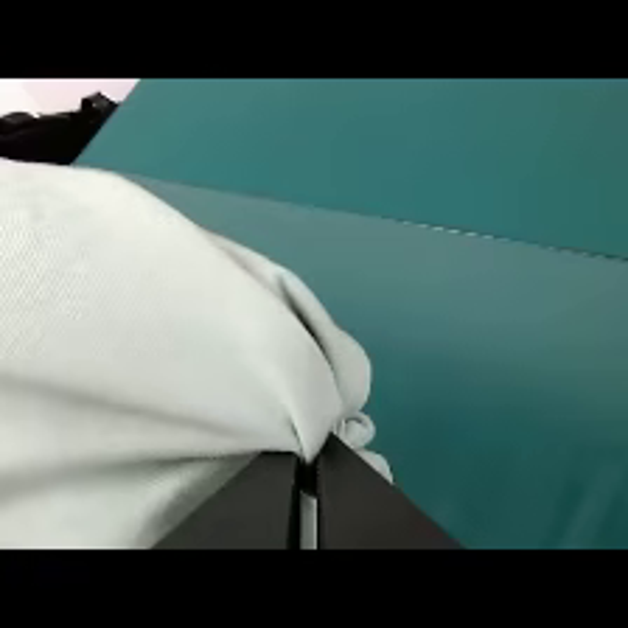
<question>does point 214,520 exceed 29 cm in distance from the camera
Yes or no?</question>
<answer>No</answer>
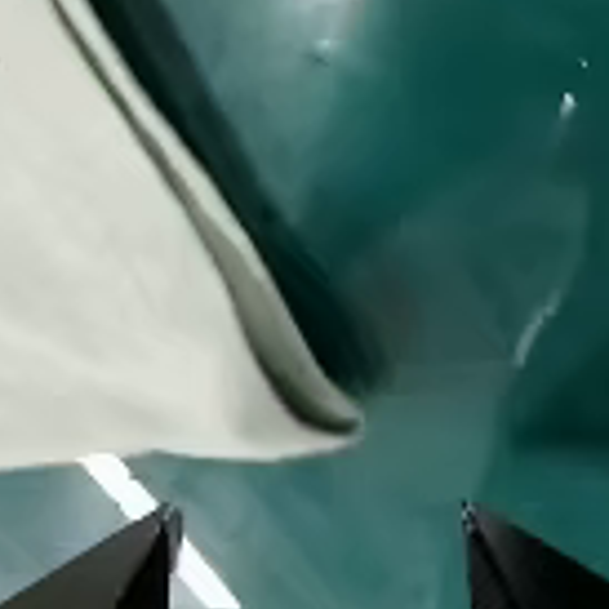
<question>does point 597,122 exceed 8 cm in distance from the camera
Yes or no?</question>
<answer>Yes</answer>
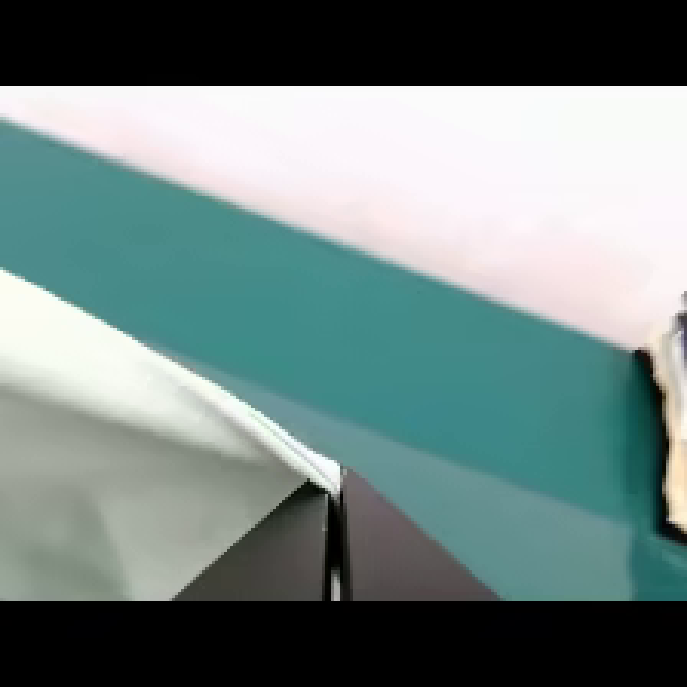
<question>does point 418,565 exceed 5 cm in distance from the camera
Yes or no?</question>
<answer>Yes</answer>
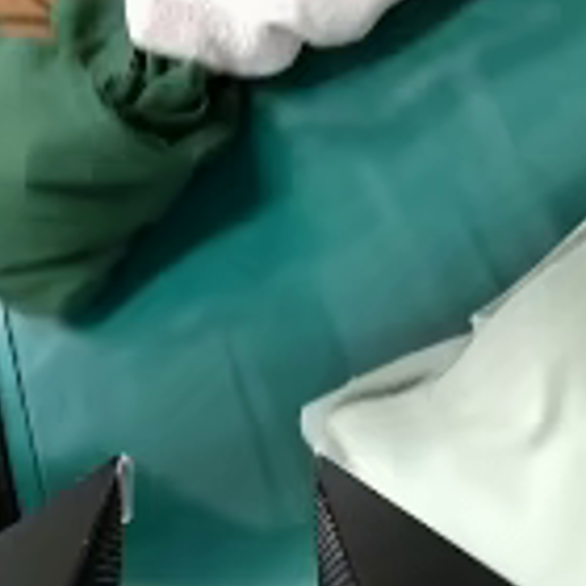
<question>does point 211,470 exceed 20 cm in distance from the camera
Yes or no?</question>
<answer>Yes</answer>
